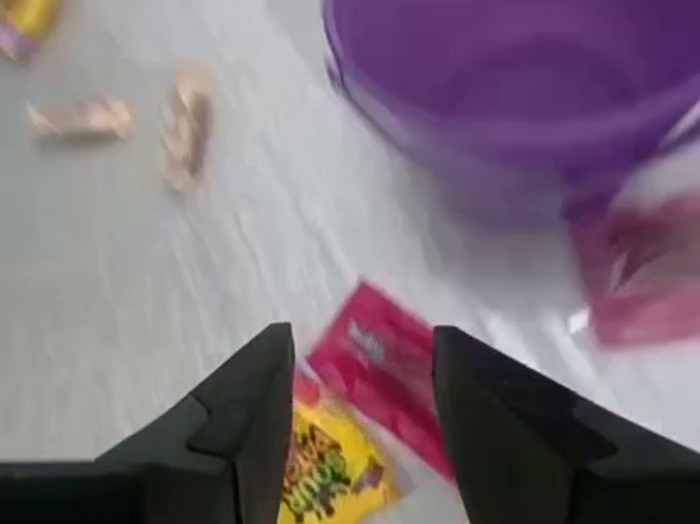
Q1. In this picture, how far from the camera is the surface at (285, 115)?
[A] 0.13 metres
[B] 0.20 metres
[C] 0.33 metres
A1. [C] 0.33 metres

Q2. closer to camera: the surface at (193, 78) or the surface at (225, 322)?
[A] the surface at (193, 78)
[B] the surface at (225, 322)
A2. [B] the surface at (225, 322)

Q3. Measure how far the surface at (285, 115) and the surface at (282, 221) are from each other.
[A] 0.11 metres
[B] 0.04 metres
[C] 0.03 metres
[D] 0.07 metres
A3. [D] 0.07 metres

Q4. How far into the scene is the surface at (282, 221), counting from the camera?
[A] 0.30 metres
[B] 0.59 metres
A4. [A] 0.30 metres

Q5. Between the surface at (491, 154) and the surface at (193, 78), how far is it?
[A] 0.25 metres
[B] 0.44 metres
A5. [A] 0.25 metres

